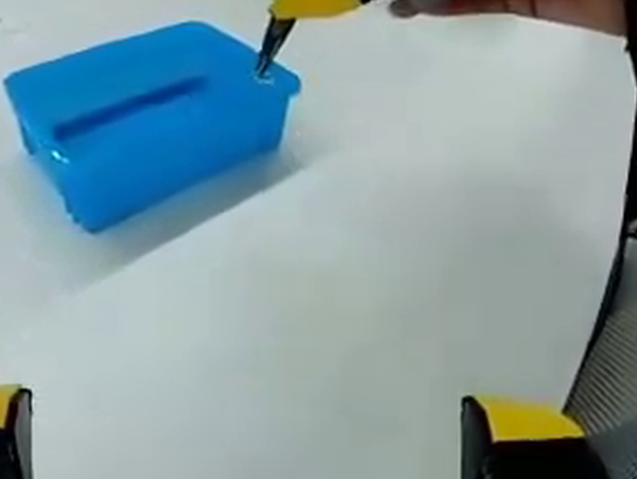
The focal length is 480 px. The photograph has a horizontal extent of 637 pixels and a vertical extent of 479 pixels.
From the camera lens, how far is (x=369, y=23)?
0.528 meters

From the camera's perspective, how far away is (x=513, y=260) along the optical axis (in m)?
0.303

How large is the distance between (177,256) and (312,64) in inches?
10.13

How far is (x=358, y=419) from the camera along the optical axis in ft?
0.702

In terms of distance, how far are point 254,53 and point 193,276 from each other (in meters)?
0.170

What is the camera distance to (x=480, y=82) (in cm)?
47.5

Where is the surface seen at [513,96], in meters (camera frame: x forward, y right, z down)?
(0.472, 0.217, -0.146)

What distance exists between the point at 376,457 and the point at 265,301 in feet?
0.323

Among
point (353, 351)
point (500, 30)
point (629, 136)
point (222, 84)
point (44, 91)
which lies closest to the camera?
point (353, 351)

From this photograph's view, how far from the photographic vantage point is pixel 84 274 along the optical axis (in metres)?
0.232

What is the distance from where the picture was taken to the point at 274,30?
0.237 m

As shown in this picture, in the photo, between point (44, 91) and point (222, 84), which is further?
point (222, 84)

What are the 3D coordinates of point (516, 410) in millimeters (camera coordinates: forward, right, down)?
(101, 47, 41)

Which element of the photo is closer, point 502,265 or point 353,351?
point 353,351

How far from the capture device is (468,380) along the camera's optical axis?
23.8cm

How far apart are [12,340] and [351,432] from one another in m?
0.167

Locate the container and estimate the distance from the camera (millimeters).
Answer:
[147,111], 324 millimeters

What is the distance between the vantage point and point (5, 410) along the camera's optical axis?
8.4cm
